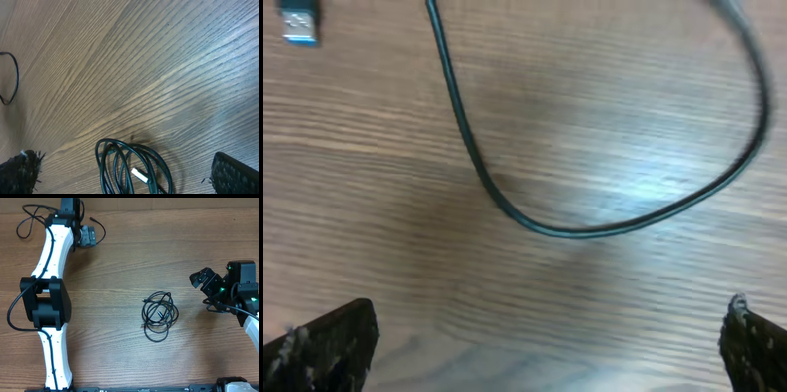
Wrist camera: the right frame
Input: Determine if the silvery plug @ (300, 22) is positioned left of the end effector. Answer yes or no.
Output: yes
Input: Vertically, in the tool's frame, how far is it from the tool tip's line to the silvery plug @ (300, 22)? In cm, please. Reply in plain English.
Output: Move 7.4 centimeters up.
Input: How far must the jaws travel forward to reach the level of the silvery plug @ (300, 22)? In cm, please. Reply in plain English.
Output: The silvery plug @ (300, 22) is 12.6 centimeters ahead.
